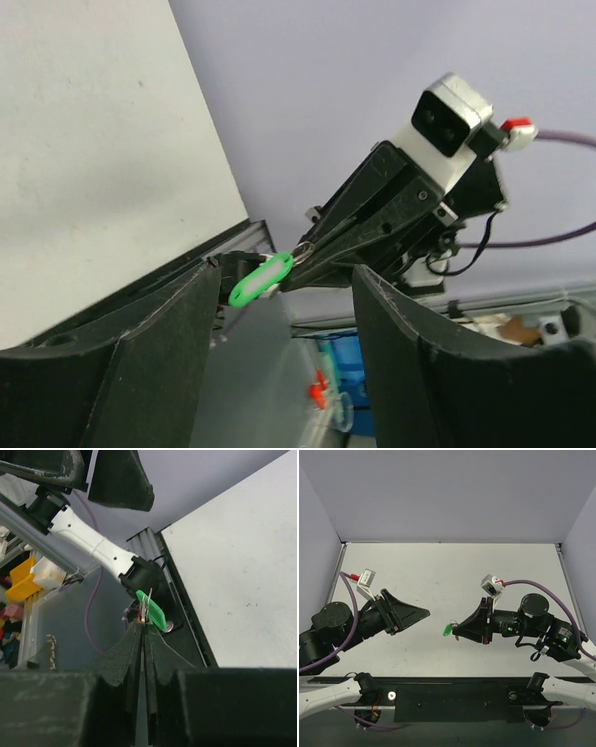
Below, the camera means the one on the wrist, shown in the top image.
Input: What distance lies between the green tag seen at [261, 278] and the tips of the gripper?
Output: My estimate: 78 millimetres.
